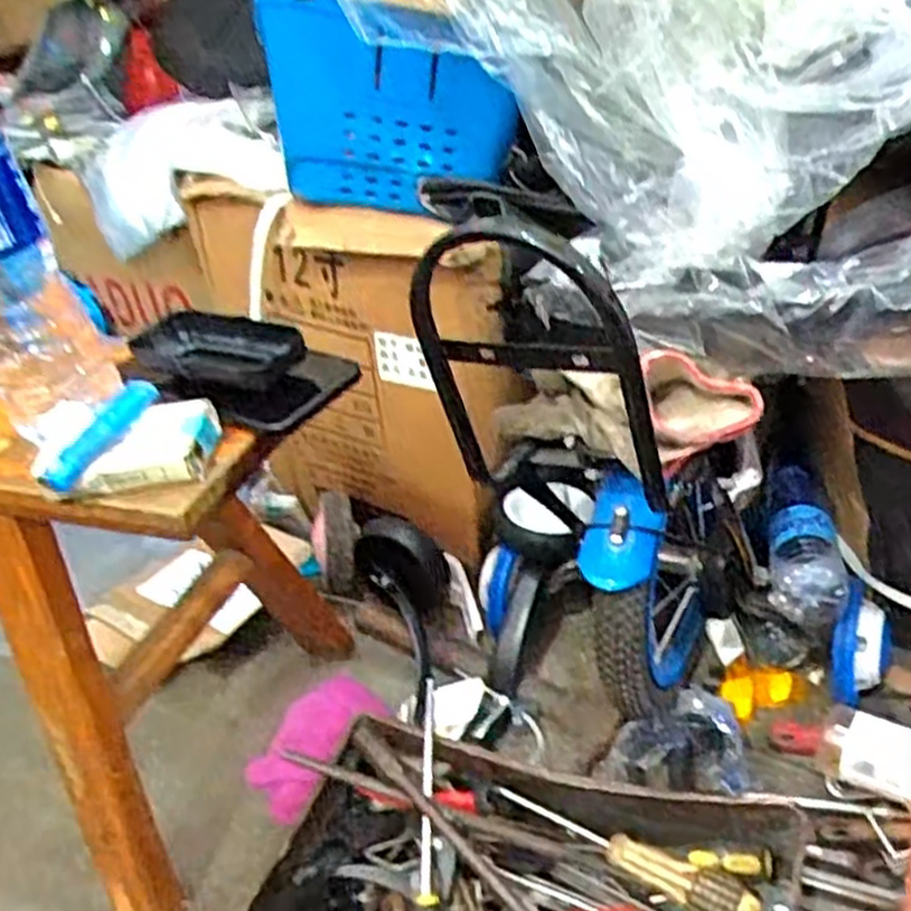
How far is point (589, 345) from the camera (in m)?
0.473
